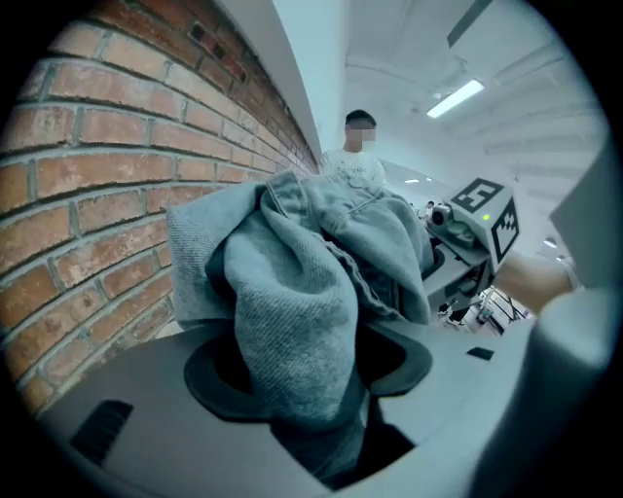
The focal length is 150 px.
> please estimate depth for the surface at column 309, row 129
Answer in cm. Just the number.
72.3
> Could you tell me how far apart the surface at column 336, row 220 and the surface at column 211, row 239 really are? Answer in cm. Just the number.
7.1
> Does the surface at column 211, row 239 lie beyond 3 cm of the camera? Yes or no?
yes
